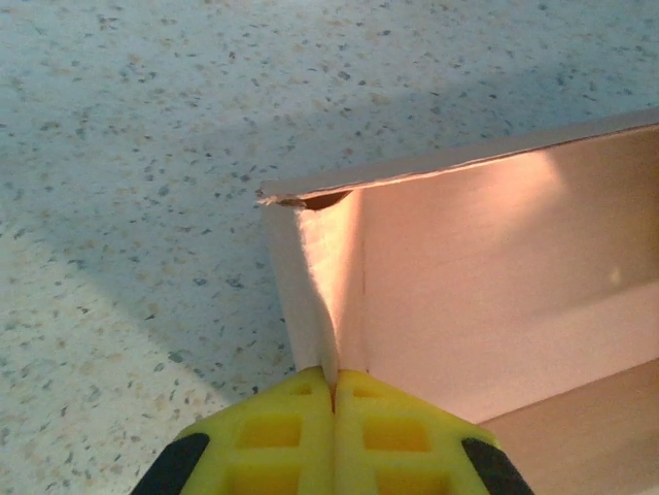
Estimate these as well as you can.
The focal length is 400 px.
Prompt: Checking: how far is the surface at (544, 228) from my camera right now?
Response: 13 cm

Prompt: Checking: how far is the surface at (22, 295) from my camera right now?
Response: 13 cm

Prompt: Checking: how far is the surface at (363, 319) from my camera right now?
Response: 13 cm

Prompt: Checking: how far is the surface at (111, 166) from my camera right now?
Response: 14 cm

